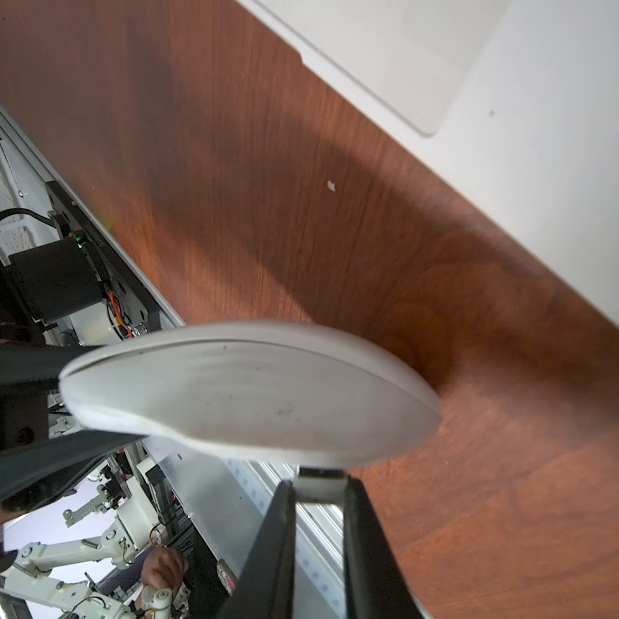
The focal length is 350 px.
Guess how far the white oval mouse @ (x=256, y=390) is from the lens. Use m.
Depth: 0.08 metres.

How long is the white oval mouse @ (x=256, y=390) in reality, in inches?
4 inches or so.

